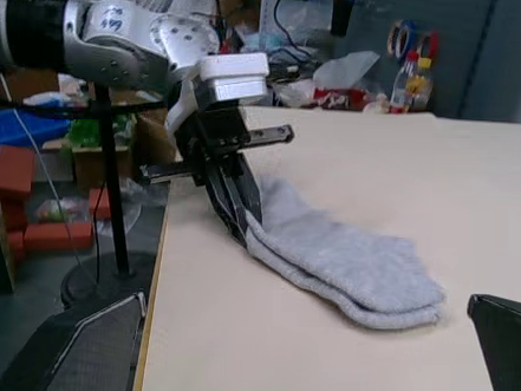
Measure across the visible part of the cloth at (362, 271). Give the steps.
Actual size ~ 15.2 cm
Opposite edges: (246, 216), (438, 308)
Apparent size = sqrt((438 - 246)**2 + (308 - 216)**2) = 213 px
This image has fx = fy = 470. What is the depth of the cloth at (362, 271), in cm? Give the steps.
Distance from the camera = focal length * actual size / apparent size = 470 * 15.2 / 213 = 33.5 cm
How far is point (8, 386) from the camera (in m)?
0.062
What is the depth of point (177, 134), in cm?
36.1
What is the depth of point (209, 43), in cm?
36.2
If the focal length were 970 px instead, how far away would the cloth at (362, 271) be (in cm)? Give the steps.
Distance from the camera = focal length * actual size / apparent size = 970 * 15.2 / 213 = 69.2 cm
